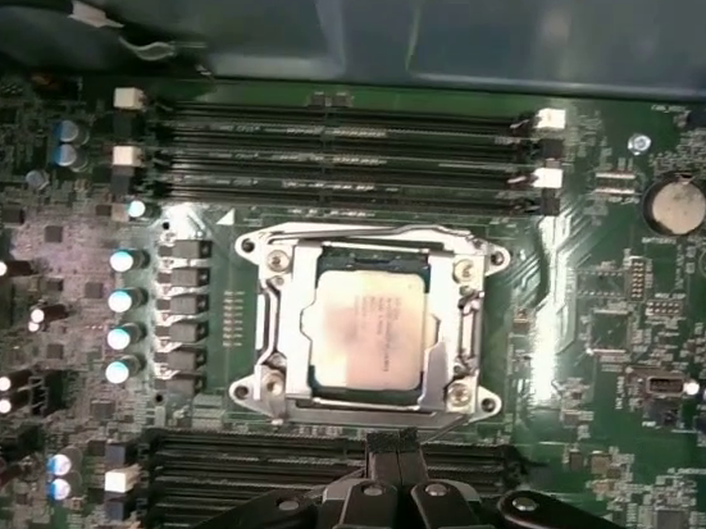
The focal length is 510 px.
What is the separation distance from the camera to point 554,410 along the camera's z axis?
0.635 feet

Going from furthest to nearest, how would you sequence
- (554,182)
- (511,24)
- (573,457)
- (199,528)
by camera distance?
(573,457)
(554,182)
(511,24)
(199,528)

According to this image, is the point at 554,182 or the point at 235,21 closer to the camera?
the point at 235,21

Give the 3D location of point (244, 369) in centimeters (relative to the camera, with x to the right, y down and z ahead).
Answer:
(-4.1, 4.0, 19.5)

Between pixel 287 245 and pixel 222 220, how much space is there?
0.089 ft

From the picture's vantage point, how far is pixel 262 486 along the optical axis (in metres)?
0.192

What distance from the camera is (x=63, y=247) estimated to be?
0.194 meters

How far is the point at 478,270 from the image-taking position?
187 mm

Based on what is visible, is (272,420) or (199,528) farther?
(272,420)

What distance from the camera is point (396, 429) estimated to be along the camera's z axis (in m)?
0.192

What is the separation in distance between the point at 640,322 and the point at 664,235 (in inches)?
1.36

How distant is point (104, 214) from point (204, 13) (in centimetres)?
8.8

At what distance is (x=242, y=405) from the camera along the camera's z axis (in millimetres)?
195

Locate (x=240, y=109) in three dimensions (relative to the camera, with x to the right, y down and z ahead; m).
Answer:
(-0.042, -0.058, 0.189)

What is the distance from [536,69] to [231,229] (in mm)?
123

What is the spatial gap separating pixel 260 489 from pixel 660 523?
0.155m

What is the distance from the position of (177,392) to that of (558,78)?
178mm

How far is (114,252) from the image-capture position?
7.61 inches

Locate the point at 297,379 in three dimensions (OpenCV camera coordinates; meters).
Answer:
(-0.020, 0.042, 0.187)

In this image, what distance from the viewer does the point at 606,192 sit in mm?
190

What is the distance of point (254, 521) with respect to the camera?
0.096 m

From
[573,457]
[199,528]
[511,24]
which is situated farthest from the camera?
[573,457]

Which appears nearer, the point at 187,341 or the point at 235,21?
the point at 235,21
